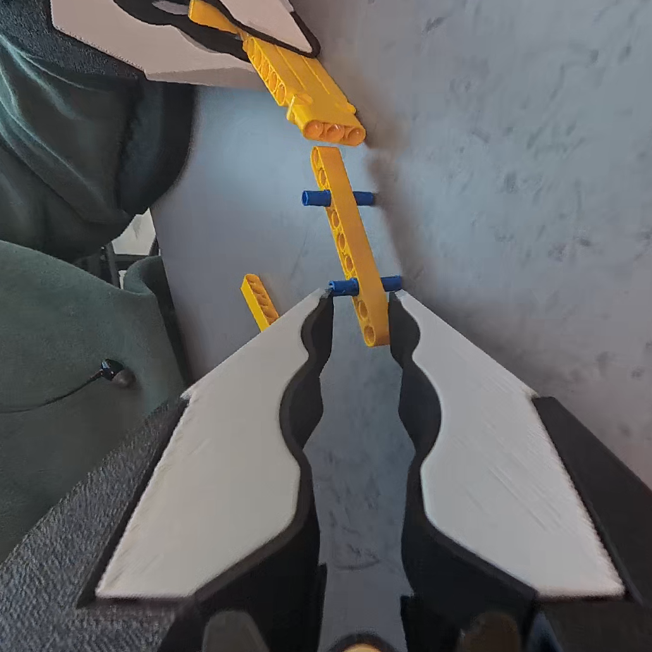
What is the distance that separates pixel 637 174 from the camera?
9.9 centimetres

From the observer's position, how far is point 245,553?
6.7 centimetres

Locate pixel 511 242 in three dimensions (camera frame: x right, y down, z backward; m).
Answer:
(0.047, -0.021, -0.125)

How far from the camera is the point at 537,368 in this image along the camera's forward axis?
0.12 metres

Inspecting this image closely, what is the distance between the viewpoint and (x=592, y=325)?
0.353ft

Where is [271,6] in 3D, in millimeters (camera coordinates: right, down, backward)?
(-18, -113, -188)

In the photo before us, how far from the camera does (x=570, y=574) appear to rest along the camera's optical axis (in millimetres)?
62

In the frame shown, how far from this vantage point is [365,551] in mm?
185

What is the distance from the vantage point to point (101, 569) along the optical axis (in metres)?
0.07

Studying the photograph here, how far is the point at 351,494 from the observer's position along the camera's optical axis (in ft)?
0.63

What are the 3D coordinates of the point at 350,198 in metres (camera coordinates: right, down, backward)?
(0.009, -0.040, -0.162)

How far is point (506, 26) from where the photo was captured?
0.12 m
